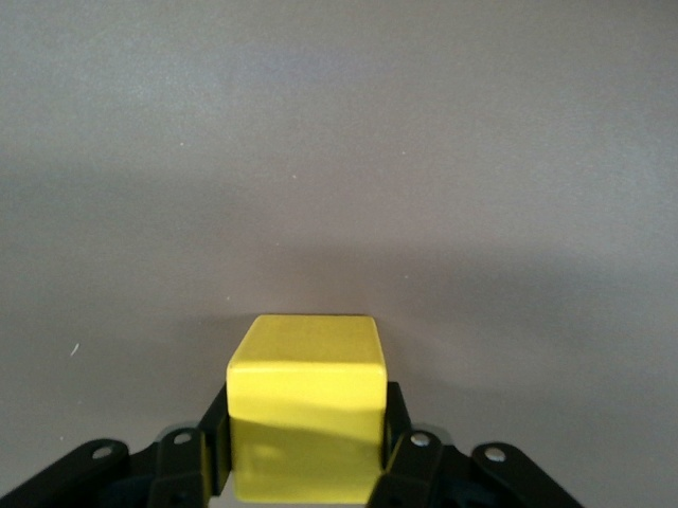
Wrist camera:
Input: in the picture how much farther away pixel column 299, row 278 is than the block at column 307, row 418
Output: 3.9 cm
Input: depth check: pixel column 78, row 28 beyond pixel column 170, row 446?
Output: yes
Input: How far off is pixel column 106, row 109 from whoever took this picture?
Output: 15.5 cm
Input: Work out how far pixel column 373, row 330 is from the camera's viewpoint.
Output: 15.4 cm
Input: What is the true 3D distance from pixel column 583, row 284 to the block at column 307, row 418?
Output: 12.1 cm
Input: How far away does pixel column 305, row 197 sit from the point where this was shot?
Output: 16.0 cm
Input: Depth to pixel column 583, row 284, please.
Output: 16.5 cm
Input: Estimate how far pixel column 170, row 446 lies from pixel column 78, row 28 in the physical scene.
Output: 15.0 cm
